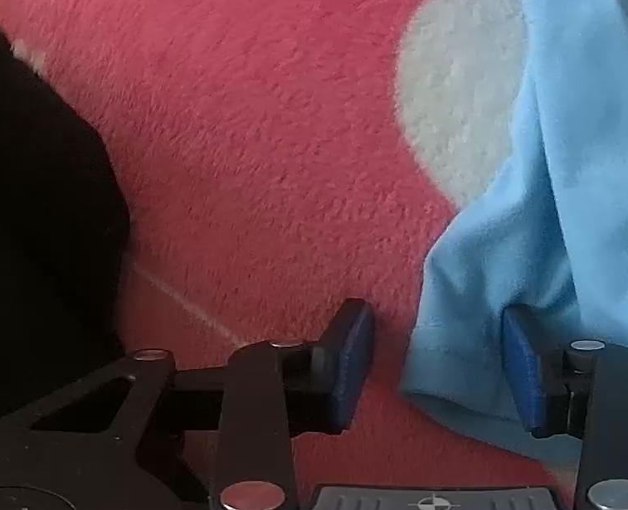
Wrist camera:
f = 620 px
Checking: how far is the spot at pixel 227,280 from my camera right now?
From where the picture was taken, the spot at pixel 227,280 is about 15.0 centimeters away.
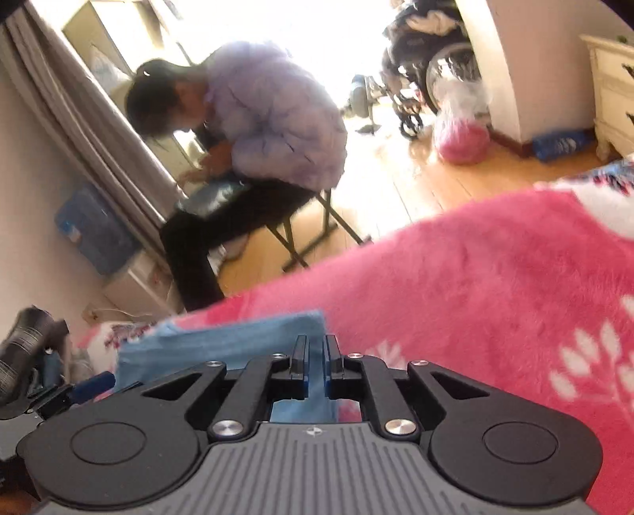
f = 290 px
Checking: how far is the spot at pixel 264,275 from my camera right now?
From where the picture was taken, the spot at pixel 264,275 is about 118.6 centimeters away.
